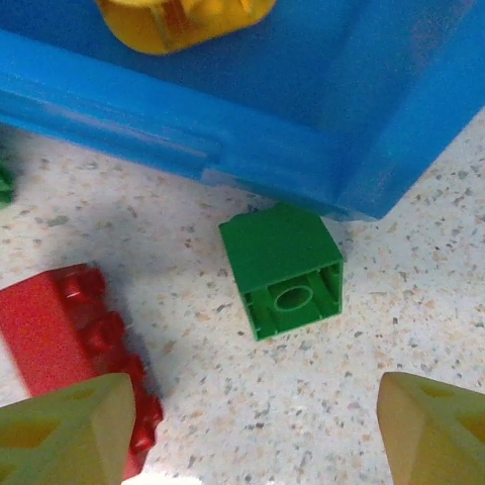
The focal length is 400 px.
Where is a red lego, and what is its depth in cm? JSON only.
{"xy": [61, 332], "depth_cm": 11.0}
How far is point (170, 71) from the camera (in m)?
0.135
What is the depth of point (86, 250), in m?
0.139
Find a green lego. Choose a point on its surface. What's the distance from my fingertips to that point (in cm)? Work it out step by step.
Where the fingertips would meet: at (255, 393), depth ≈ 9.3 cm
Green lego: at (285, 258), depth ≈ 11.6 cm
Forward = object depth − fingertip depth = 11.6 − 9.3 = 2.3 cm
Right of the fingertips ≈ 0.9 cm
Down from the fingertips ≈ -3.1 cm
Total distance = √(forward² + right² + down²) = √(2.3² + 0.9² + (-3.1)²) = 4.0 cm
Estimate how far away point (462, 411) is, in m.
0.070
